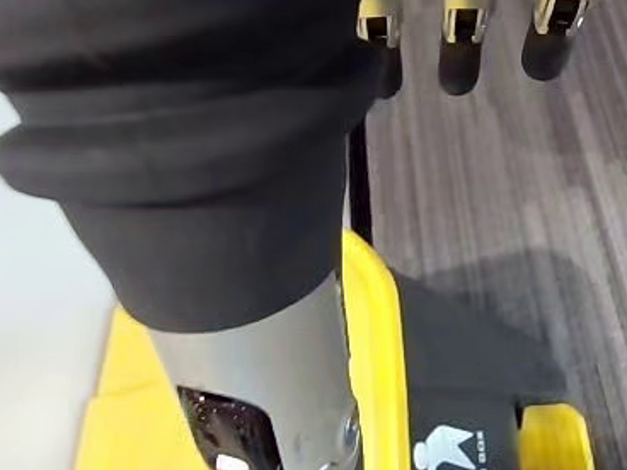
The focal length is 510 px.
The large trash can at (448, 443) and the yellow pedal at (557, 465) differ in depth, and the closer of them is the large trash can.
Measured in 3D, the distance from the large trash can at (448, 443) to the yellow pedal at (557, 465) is 215 mm.
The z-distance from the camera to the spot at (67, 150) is 57 mm.
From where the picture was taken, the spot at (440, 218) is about 739 mm away.
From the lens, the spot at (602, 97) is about 607 mm away.
